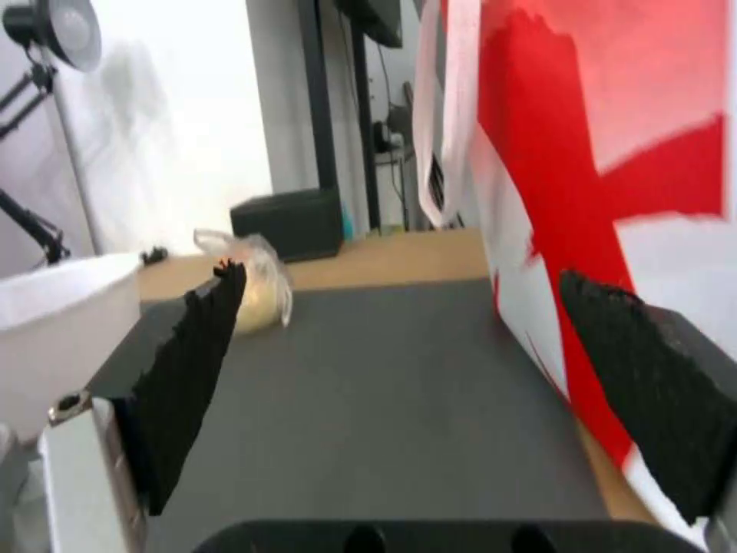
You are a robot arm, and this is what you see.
(1) Tell me how far into the scene pixel (291, 421) sits, measured from the camera. (Unit: cm)
Solution: 31.6 cm
(2) Of pixel (97, 177) and pixel (84, 442), which lies nearer to the camera?
Solution: pixel (84, 442)
(3) Estimate how far from the lens pixel (563, 57) is. (Unit: cm)
Solution: 18.7 cm
